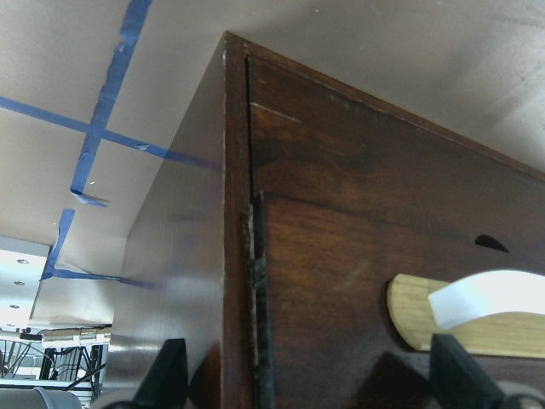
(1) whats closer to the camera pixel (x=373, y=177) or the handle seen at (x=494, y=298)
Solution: handle seen at (x=494, y=298)
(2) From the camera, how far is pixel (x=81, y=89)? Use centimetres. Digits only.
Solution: 24.2
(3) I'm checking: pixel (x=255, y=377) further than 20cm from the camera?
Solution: no
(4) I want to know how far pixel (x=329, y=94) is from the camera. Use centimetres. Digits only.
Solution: 23.1
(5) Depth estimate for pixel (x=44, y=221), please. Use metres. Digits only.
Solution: 0.360
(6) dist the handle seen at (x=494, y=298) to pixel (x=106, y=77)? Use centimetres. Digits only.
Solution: 23.7
